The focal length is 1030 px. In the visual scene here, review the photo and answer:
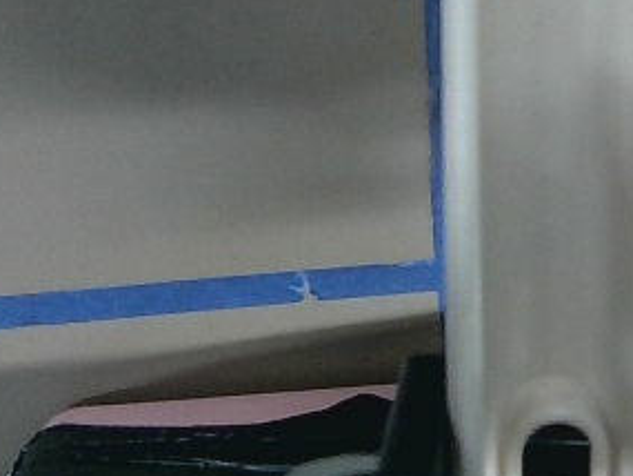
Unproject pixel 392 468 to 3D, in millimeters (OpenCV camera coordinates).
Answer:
(9, 27, 122)

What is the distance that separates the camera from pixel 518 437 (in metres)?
0.139

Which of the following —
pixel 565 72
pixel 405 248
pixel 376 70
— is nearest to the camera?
pixel 565 72

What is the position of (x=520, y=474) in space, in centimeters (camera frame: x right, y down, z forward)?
(2.8, 3.3, 14.2)

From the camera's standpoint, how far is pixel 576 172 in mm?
132

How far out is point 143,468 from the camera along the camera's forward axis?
0.233m

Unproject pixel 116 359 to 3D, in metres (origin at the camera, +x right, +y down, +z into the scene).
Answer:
(-0.046, 0.028, 0.252)

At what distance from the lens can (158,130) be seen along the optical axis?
0.223m

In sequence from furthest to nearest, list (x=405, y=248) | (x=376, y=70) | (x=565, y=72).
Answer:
(x=405, y=248) → (x=376, y=70) → (x=565, y=72)

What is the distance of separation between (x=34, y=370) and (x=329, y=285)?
0.235 ft

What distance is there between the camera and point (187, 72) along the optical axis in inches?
8.52

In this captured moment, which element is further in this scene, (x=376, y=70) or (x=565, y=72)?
(x=376, y=70)

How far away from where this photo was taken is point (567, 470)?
146 mm

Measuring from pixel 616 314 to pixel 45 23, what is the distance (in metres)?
0.133

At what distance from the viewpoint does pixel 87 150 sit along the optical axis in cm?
22.6

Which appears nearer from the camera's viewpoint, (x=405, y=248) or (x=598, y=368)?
(x=598, y=368)

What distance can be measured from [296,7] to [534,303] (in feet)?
0.318

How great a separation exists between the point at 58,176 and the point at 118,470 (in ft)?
0.211

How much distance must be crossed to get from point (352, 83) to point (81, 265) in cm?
7.4

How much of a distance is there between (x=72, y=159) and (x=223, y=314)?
49 millimetres

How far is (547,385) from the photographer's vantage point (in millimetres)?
138

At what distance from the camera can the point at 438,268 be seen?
9.29 inches

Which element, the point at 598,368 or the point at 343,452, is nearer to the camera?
the point at 598,368
